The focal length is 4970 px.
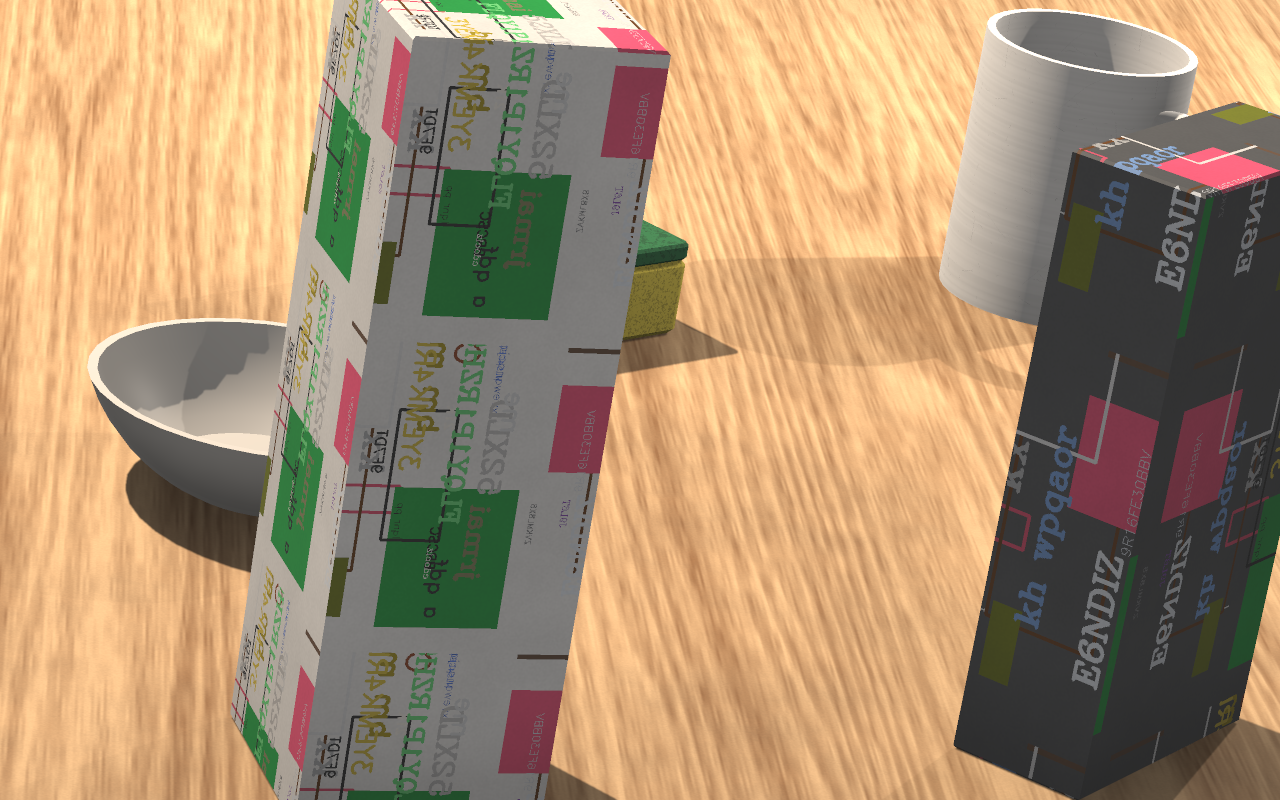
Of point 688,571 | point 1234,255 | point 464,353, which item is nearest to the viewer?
point 464,353

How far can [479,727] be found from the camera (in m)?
1.268

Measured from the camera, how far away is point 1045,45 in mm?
1769

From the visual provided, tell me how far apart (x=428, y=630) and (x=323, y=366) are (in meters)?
0.072

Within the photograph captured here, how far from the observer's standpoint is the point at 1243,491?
137.7 centimetres

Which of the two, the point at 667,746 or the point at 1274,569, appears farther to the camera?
the point at 1274,569

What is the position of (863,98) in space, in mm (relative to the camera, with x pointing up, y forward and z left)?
(119, 1960, -88)

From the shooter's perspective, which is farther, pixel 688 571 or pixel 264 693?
pixel 688 571

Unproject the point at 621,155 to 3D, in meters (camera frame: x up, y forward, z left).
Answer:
(0.060, 1.219, 0.005)

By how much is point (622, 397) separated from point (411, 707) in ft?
1.150

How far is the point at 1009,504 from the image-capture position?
1.351m

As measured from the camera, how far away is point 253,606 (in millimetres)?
1302

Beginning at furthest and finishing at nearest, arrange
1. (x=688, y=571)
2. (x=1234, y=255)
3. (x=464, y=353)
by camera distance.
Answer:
(x=688, y=571) → (x=1234, y=255) → (x=464, y=353)

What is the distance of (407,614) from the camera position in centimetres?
124.9

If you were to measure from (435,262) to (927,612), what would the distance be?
11.92 inches

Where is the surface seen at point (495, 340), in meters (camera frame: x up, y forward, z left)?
(0.015, 1.228, 0.036)

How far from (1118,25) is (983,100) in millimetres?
69

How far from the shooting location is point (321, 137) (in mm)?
1258

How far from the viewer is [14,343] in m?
1.554

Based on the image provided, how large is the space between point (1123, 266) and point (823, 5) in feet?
2.549

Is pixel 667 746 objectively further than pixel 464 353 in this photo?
Yes

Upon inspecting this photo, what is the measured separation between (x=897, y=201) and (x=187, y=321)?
0.410 m

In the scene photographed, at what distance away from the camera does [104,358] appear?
4.826ft
